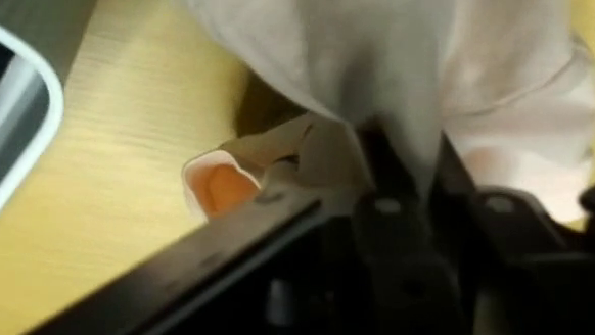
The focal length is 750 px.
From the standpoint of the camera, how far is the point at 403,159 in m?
0.150

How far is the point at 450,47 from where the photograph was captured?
18.4 cm

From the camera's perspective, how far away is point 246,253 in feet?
0.366

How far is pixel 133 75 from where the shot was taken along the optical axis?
1.461ft

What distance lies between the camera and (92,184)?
48.9 centimetres

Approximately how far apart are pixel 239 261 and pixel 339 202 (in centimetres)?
3.4

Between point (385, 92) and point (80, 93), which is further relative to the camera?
point (80, 93)

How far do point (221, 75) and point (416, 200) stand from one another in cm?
32.2

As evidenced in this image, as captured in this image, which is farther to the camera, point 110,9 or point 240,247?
point 110,9

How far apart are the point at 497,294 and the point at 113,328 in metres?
0.061

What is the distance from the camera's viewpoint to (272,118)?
46.3 cm

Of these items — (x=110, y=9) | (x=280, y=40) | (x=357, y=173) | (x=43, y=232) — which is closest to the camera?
(x=357, y=173)

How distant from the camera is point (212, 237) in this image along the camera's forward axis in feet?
0.380

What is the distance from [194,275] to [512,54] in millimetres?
120

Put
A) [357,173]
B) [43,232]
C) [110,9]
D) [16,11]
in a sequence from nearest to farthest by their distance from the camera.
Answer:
[357,173] < [16,11] < [110,9] < [43,232]

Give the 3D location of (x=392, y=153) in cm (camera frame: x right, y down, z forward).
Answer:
(1.9, -0.3, 15.0)

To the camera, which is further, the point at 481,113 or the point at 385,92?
the point at 481,113

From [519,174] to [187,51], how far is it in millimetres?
276

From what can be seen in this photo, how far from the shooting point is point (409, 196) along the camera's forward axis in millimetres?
135

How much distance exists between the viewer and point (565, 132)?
0.656ft

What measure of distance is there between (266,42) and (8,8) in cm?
14.3

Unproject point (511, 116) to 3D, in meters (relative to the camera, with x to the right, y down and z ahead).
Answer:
(0.056, -0.013, 0.197)

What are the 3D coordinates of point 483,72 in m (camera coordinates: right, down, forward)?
(0.048, -0.025, 0.192)
